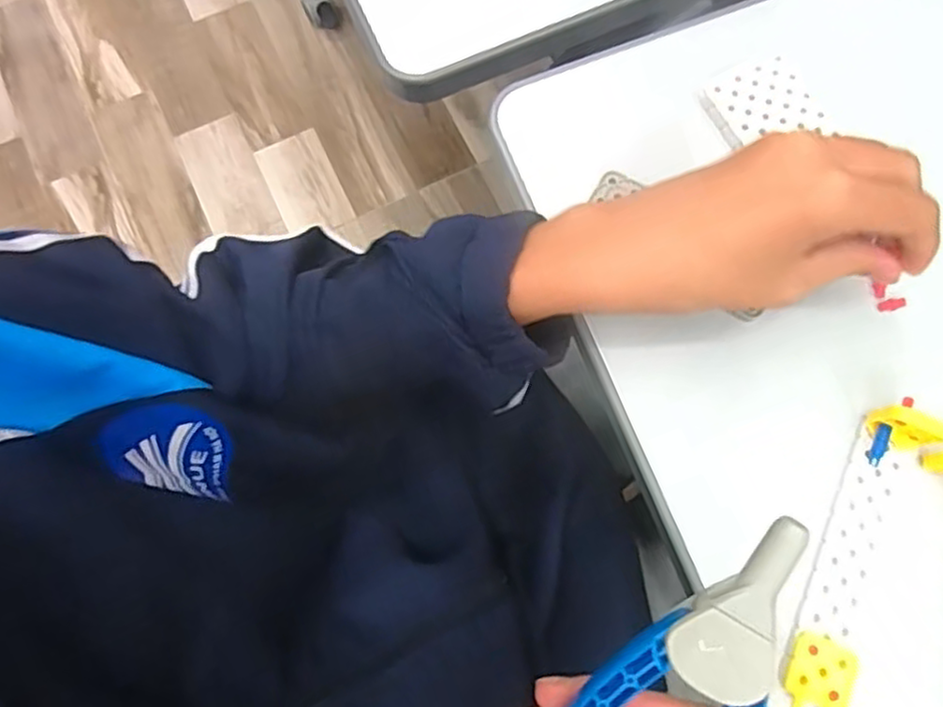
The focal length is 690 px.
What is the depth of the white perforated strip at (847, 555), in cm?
30.1
